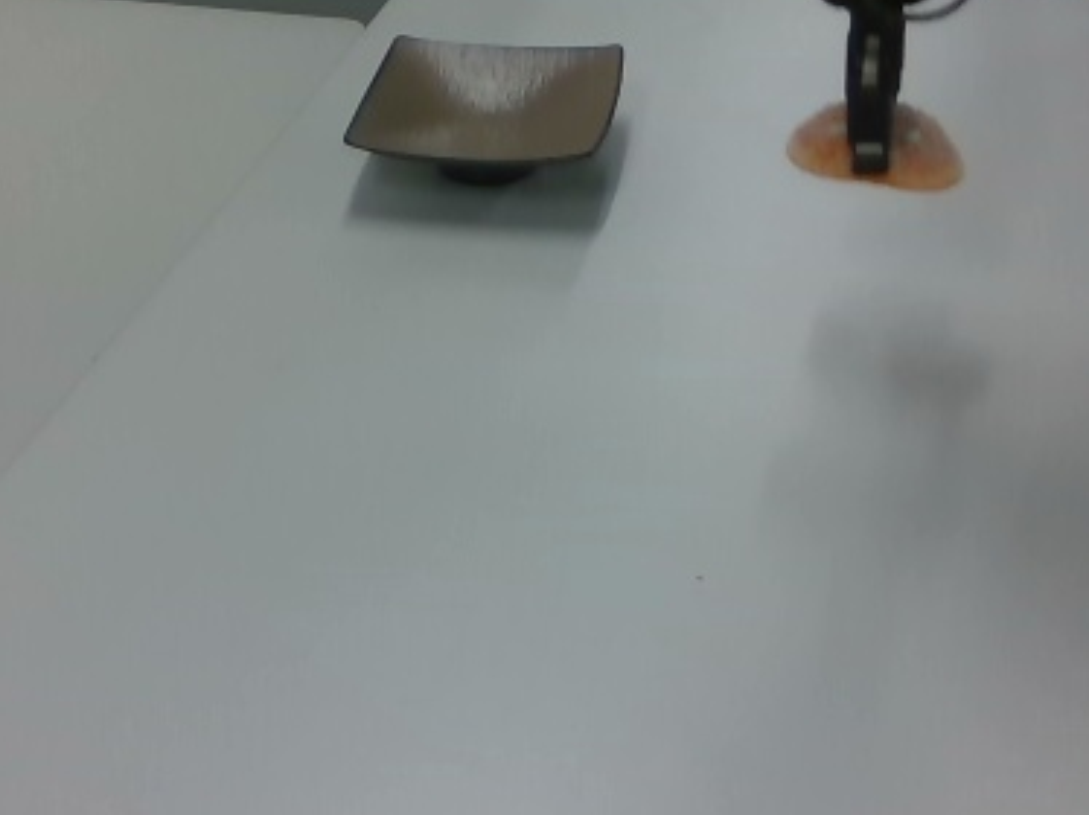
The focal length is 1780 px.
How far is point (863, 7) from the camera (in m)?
1.12
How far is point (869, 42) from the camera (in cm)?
113.1
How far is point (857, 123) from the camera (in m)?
1.16
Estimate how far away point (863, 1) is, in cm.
111.6
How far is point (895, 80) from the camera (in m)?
1.16
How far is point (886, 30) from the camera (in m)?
1.12
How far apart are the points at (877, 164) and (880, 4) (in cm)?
12.2
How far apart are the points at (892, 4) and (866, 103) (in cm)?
6.3
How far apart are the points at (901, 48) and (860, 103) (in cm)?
4.9
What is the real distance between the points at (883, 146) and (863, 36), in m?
0.09
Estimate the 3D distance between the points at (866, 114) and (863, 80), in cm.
3.0
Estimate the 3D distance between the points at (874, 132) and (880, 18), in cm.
7.8
